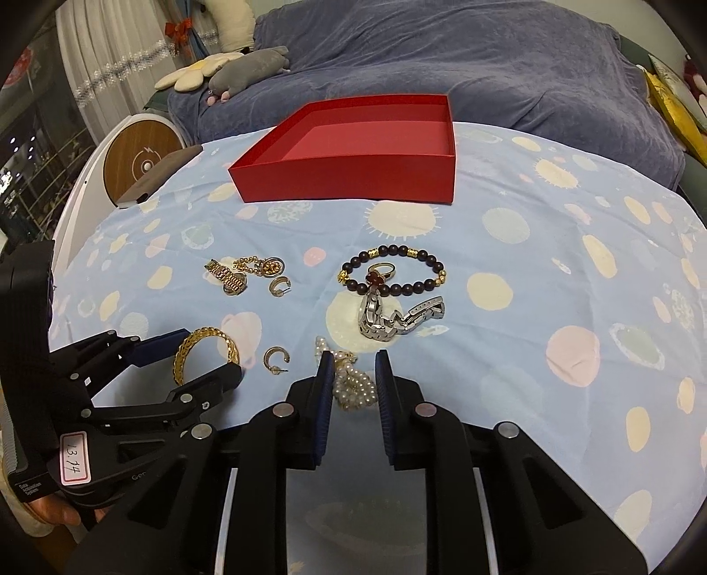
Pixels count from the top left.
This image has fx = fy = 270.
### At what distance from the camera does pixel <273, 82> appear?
That's 87.6 centimetres.

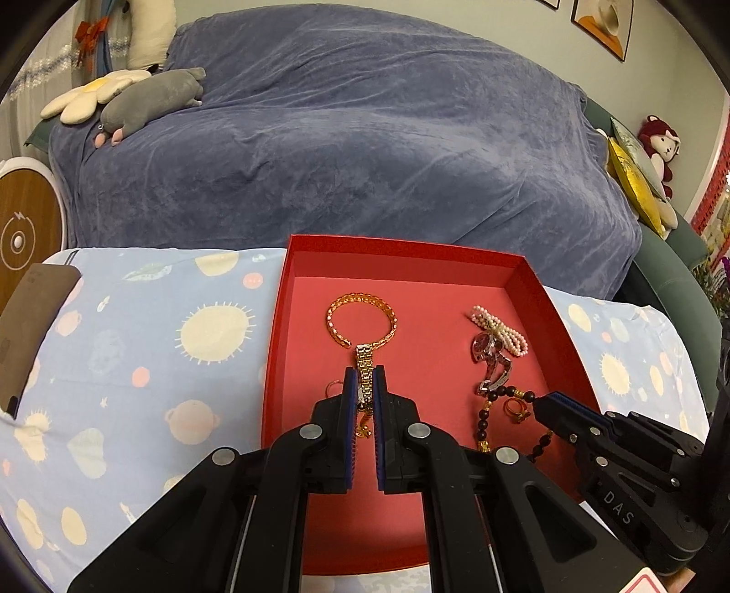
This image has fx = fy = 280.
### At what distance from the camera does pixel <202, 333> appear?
That's 20.7 centimetres.

